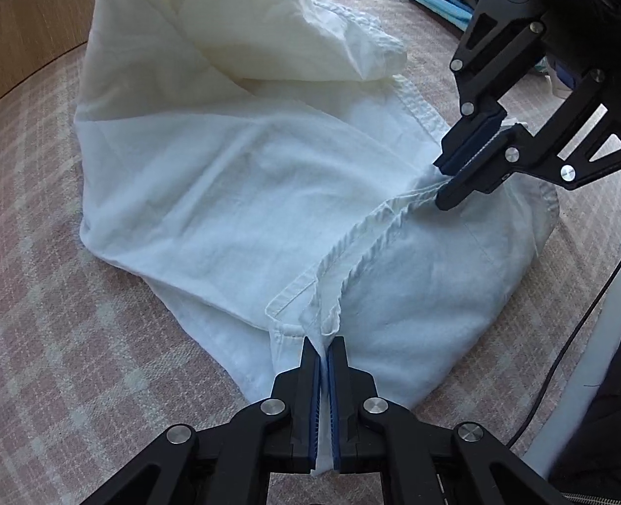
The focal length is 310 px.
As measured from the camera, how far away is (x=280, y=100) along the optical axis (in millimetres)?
185

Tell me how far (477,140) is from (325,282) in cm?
9.3

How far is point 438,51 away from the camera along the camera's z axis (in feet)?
0.943

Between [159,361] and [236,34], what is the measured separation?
0.617ft

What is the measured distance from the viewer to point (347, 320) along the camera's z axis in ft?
0.399

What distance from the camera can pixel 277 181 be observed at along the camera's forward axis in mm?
157

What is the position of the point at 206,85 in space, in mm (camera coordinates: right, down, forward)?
(-68, -109, 168)

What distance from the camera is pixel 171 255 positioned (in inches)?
5.34

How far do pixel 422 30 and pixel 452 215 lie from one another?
0.333 m

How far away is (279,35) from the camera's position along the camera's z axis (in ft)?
0.498

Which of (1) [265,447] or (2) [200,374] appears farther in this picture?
(2) [200,374]

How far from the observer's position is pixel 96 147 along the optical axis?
0.135m

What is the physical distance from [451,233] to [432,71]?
8.96 inches

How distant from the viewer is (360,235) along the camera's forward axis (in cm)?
13.4

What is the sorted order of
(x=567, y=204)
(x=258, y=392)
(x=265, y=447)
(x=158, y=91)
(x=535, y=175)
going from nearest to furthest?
(x=265, y=447) < (x=535, y=175) < (x=258, y=392) < (x=158, y=91) < (x=567, y=204)

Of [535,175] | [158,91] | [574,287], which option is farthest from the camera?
[574,287]

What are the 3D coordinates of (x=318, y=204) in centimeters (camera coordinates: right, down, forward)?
(0.4, -2.5, 15.4)

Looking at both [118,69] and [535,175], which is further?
[118,69]

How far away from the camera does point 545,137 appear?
3.26 inches

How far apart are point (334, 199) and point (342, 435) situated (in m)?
0.116

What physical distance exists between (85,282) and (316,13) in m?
0.225

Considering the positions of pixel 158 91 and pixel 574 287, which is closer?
pixel 158 91

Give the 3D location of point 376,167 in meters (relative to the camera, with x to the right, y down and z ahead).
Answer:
(0.038, -0.050, 0.170)
